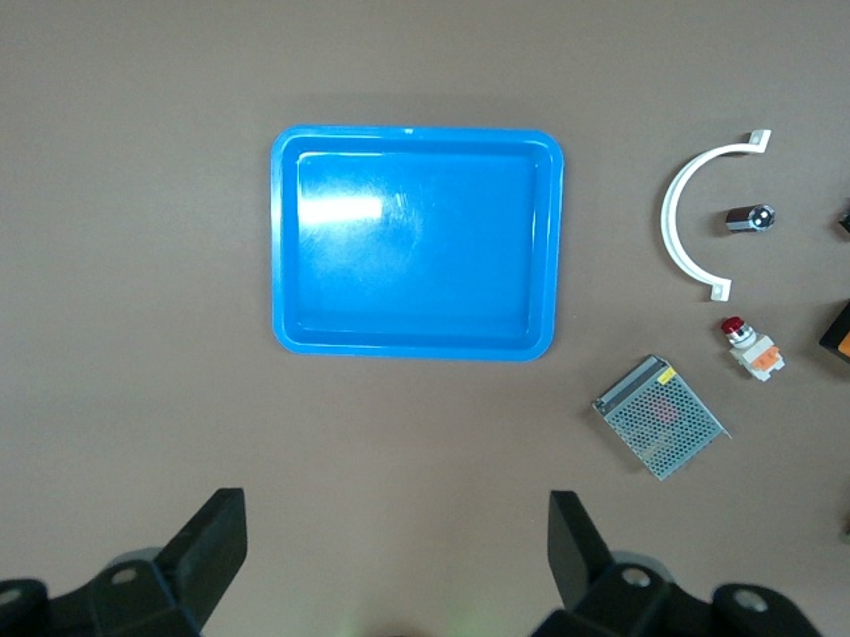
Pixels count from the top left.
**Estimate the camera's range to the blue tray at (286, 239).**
607 mm

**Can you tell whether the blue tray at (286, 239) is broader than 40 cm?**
no

